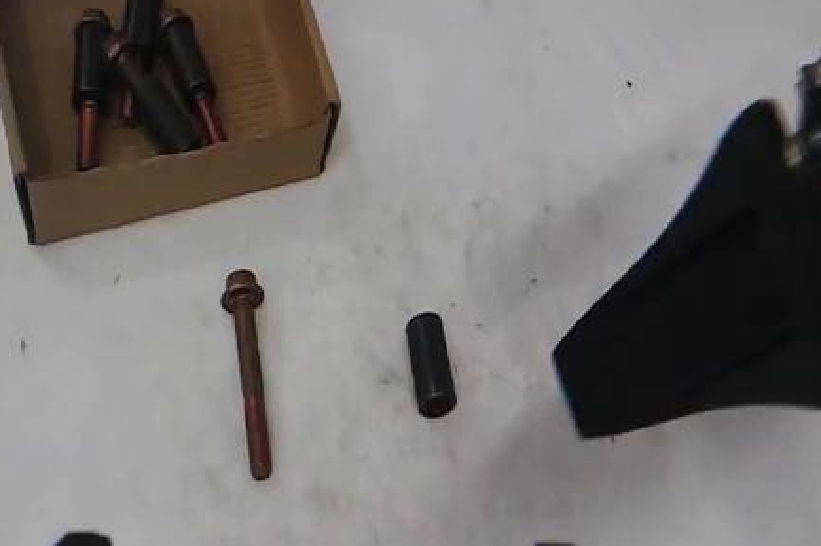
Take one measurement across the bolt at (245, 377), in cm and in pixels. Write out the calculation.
True size: about 7.9 cm
Edge pixels: (240, 270), (250, 472)
Size in the image = sqrt((250 - 240)^2 + (472 - 270)^2) = 202 px
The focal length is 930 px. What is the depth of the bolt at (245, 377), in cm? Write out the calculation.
Depth = focal length * true size / size in the image = 930 * 7.9 / 202 = 36.4 cm
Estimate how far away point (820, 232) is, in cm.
19.6
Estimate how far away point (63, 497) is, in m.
0.334
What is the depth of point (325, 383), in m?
0.365
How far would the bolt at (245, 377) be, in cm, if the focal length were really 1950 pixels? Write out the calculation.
Depth = focal length * true size / size in the image = 1950 * 7.9 / 202 = 76.3 cm
